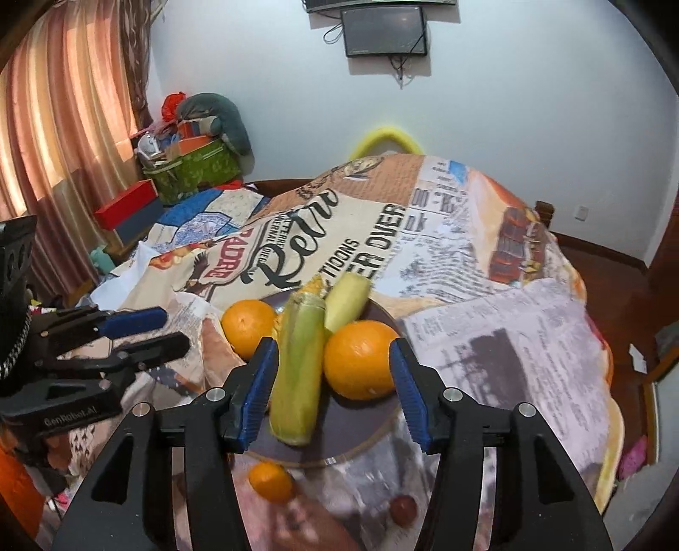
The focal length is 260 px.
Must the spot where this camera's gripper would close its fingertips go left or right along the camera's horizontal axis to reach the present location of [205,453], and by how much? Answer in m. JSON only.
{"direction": "left", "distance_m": 0.033}

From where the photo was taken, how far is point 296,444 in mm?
164

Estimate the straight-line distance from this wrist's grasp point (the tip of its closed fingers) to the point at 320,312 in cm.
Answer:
6.6

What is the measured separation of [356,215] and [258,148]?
1.385 meters

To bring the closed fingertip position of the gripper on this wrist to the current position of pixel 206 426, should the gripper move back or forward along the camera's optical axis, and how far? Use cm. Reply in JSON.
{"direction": "back", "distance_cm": 7.1}

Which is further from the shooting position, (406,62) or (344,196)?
(406,62)

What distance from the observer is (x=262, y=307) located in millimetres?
243

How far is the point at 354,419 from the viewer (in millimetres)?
195

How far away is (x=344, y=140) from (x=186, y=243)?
1.014 meters

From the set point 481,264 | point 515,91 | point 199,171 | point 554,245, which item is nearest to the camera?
point 481,264

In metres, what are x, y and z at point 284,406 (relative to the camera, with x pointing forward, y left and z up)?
(0.169, 0.034, -0.088)

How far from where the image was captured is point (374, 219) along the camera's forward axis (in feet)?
1.475

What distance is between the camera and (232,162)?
5.043ft

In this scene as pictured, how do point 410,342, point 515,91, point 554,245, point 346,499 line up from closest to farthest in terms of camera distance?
point 346,499 → point 410,342 → point 554,245 → point 515,91

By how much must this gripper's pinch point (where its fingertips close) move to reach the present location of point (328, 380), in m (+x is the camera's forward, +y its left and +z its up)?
(0.062, 0.004, -0.040)

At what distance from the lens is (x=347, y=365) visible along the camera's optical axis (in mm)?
181

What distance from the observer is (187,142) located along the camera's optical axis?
120.8 centimetres

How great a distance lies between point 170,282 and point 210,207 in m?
0.665

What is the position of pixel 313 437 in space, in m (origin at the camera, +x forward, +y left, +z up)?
(0.185, 0.015, -0.127)

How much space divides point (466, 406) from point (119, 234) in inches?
46.67

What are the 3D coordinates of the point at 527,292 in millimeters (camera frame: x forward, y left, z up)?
(280, -261, -15)

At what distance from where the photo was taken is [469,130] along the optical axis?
1041 millimetres

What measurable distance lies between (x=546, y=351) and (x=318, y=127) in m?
1.489

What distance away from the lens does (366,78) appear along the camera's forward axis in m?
1.038

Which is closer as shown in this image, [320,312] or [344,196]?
[320,312]

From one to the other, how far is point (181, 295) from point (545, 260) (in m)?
0.586

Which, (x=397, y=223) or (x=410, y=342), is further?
(x=397, y=223)
